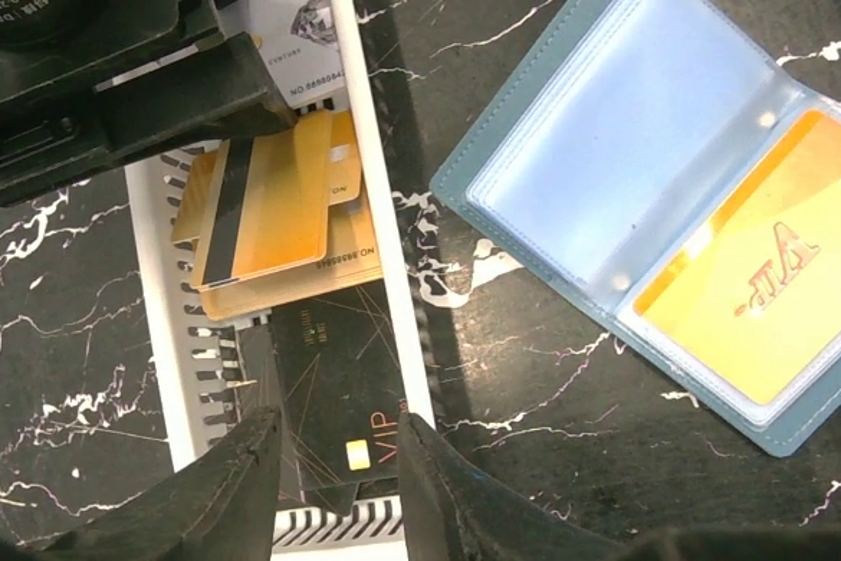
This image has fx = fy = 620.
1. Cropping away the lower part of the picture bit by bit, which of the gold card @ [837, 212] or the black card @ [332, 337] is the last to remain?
the gold card
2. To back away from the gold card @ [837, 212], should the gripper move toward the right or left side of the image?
left
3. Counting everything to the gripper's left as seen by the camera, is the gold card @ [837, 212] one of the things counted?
no
